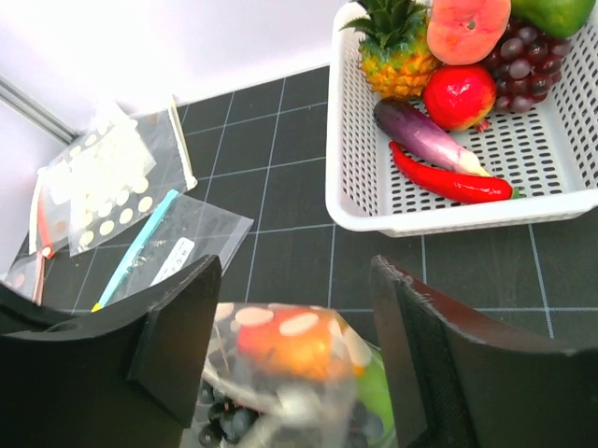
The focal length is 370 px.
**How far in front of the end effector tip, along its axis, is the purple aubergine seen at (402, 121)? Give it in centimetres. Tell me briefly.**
About 28.6 cm along the axis.

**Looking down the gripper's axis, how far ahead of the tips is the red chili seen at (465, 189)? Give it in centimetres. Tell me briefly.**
18.4 cm in the pointing direction.

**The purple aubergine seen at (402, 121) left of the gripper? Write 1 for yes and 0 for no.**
0

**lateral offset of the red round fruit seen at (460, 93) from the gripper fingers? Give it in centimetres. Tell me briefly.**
About 17.2 cm to the right, I think.

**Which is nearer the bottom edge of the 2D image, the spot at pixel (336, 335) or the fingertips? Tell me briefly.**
The spot at pixel (336, 335) is nearer the bottom of the 2D image than the fingertips.

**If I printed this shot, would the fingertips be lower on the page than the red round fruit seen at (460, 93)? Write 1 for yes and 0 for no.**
1.

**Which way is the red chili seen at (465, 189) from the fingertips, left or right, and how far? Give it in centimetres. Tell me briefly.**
Maybe 17.0 cm to the right.

